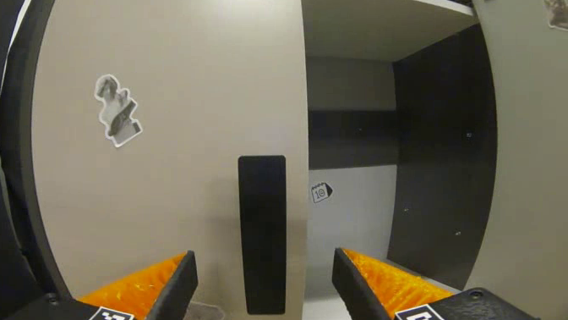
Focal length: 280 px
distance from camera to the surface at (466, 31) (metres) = 0.256
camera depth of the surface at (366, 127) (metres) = 0.496
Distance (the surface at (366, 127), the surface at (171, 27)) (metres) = 0.405
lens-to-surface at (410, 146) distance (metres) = 0.452
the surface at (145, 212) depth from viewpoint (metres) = 0.191
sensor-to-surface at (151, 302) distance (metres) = 0.087
